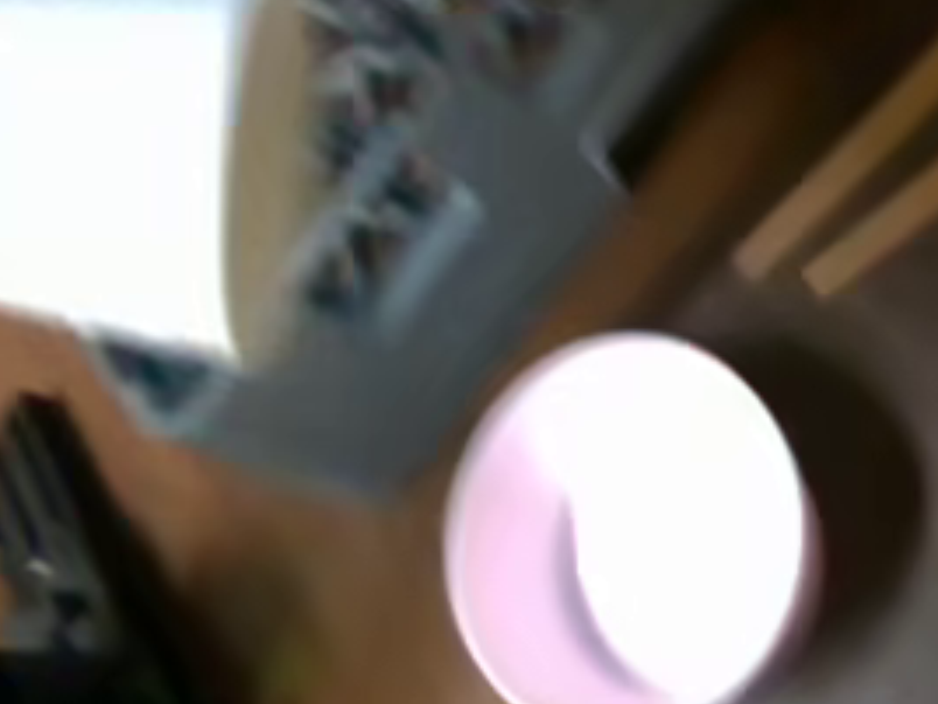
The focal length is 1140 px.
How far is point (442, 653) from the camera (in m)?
0.421
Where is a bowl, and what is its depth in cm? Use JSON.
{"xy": [628, 513], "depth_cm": 38.2}
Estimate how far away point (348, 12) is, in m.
0.514
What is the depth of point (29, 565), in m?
0.530
